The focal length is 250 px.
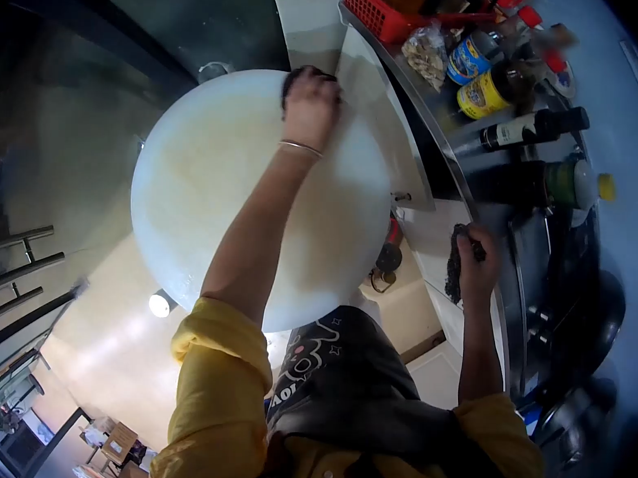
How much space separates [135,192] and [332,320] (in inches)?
22.72

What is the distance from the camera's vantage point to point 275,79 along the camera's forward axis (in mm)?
319

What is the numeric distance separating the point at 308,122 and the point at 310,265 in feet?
0.675

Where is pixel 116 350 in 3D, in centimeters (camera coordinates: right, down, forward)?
(-143.7, 79.2, 121.6)

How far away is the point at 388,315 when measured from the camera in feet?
4.086

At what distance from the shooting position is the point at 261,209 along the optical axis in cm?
25.7

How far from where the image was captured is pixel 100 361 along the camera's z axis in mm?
1256

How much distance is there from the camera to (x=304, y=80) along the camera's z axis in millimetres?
287

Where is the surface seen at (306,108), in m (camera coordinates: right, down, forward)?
(-0.013, -0.154, 0.268)

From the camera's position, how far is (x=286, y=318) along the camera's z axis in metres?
0.389

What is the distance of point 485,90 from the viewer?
26.6cm

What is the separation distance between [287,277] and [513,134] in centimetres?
43.8

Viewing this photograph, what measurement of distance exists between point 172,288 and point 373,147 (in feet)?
1.317

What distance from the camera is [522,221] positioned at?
39.0 cm

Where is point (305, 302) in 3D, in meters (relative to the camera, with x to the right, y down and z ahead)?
(-0.021, 0.101, 0.388)

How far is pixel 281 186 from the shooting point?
10.64 inches
